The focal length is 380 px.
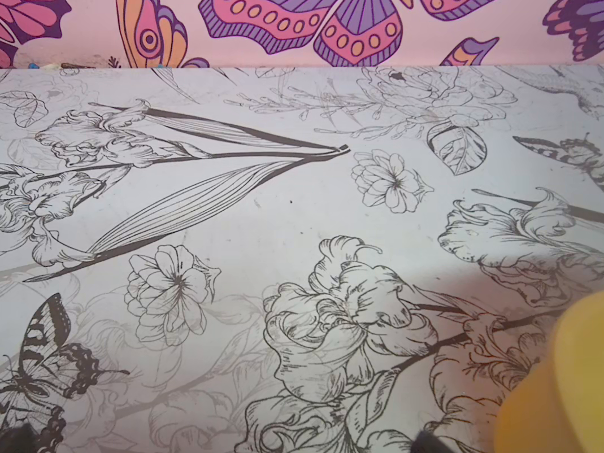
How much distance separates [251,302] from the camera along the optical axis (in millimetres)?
214

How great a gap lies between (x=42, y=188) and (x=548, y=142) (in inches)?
15.74

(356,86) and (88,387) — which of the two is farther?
(356,86)

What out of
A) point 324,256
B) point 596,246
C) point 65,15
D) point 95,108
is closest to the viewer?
point 324,256

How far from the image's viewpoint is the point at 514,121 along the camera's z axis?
0.369 m

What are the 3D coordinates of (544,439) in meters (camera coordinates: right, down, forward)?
(0.083, 0.071, 0.150)

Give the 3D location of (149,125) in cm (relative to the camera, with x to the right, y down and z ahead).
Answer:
(-13.3, -8.2, 31.1)

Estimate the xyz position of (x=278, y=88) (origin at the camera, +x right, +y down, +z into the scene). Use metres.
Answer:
(-0.026, -0.124, 0.371)

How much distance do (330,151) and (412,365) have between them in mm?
166

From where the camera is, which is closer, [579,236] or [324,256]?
[324,256]

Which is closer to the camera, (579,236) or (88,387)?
(88,387)

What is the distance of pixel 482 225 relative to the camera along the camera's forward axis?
28.0 centimetres

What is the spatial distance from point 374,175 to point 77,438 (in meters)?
0.246

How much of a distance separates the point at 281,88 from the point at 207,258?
0.204m

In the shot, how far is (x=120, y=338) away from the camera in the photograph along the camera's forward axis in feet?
0.617

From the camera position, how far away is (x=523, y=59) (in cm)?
46.7

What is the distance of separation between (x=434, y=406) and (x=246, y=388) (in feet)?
0.297

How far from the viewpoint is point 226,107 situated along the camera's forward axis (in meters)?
0.340

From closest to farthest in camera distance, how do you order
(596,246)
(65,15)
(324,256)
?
(324,256) → (596,246) → (65,15)

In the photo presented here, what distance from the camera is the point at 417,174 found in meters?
0.307

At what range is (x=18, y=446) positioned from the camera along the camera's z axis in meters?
0.076

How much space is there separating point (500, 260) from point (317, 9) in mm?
279

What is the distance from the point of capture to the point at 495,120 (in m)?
0.368
